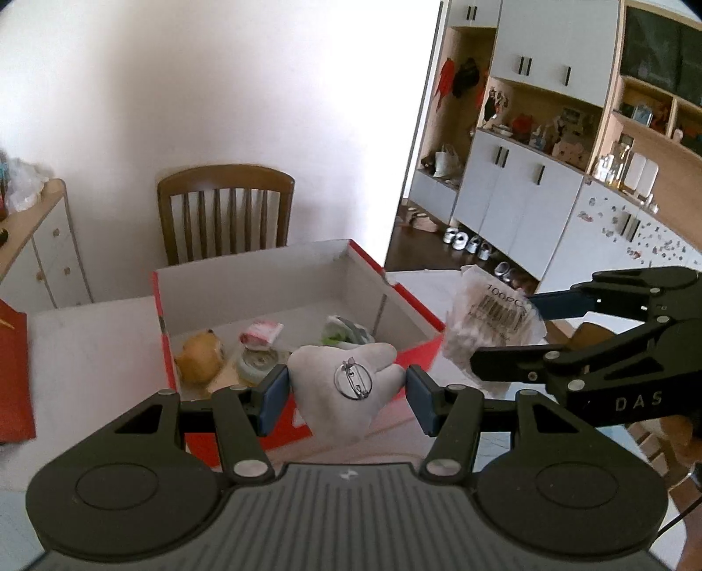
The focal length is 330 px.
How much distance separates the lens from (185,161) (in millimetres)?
893

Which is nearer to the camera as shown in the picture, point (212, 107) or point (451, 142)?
point (212, 107)

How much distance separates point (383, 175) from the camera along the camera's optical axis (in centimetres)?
124.6

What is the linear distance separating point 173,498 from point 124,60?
1.09 m

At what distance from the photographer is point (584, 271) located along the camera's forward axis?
5.379ft

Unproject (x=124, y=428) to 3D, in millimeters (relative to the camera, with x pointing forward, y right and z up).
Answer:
(67, -59, -36)

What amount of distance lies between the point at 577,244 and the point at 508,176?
0.71m

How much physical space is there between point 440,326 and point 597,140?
1.99 meters

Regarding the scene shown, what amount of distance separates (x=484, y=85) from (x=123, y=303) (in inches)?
106.73

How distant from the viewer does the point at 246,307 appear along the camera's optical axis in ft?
1.45

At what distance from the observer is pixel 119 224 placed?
894mm

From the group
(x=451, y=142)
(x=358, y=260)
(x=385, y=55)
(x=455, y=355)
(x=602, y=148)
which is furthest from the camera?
(x=451, y=142)

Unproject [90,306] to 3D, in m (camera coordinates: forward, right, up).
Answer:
(0.404, -0.408, -0.023)

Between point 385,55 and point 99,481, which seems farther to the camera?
point 385,55

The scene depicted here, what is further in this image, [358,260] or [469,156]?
[469,156]

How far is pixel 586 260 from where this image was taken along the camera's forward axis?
63.45 inches

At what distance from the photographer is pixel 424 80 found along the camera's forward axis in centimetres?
104.7

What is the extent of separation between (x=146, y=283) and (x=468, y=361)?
121.2 cm

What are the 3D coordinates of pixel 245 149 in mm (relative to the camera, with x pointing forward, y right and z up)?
(964, -330, 463)

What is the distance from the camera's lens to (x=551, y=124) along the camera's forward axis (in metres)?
1.88

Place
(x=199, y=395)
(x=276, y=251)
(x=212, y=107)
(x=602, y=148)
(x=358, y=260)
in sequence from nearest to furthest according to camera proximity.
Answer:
(x=199, y=395) → (x=276, y=251) → (x=358, y=260) → (x=212, y=107) → (x=602, y=148)

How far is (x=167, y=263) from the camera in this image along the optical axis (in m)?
1.06

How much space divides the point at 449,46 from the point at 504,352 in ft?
10.39
